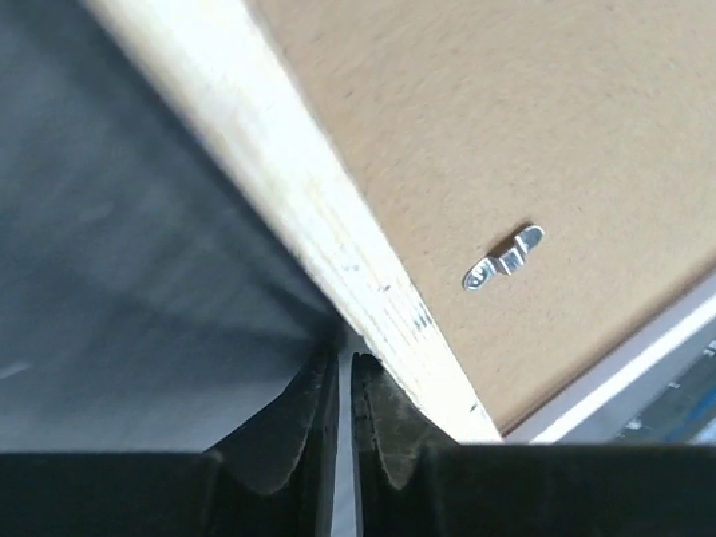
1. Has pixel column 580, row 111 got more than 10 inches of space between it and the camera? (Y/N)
N
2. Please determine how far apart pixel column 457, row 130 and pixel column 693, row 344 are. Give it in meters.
0.219 meters
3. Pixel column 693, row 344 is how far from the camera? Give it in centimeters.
28.0 centimeters
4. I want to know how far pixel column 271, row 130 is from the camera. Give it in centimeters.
10.5 centimeters
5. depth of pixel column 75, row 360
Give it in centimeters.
11.2 centimeters
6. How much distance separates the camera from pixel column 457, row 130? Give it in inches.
5.0 inches
